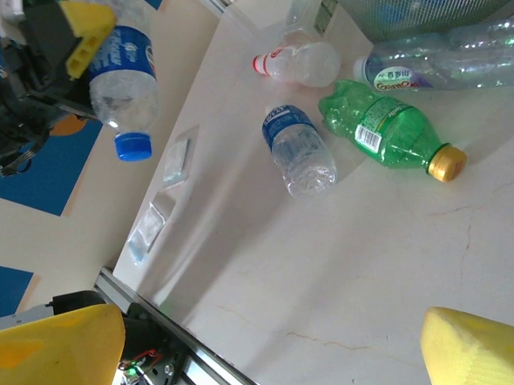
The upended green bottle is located 26.4 cm from the end effector's fingertips.
